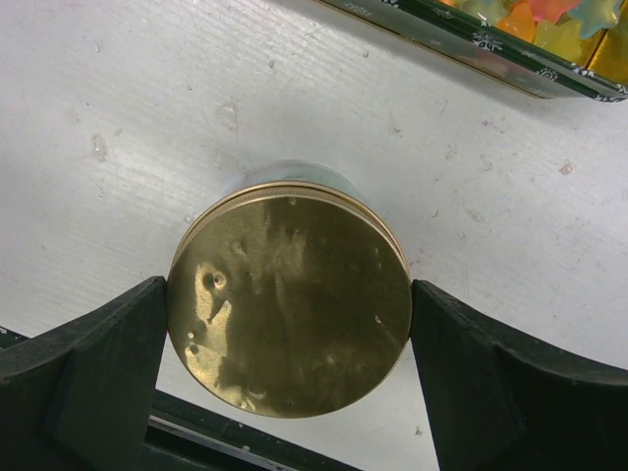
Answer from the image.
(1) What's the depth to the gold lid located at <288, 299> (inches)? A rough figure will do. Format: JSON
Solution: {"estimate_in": 5}
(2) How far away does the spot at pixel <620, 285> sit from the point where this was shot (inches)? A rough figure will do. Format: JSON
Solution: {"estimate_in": 9}
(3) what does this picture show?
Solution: it shows a gripper's dark fingers around a gold-lidded jar over a marked white surface, with part of a green box of colorful star shapes in the corner.
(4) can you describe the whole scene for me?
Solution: two dark gripper fingers are on either side of a jar with a round gold lid, seen from above. it's over a scuffed white surface with a dark edge along the bottom left. at the top right there's a dark green box with snowflake patterns, holding colorful star-shaped pieces.
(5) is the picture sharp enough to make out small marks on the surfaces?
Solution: yes, it's fairly sharp and evenly lit, so small marks and smudges show up clearly.
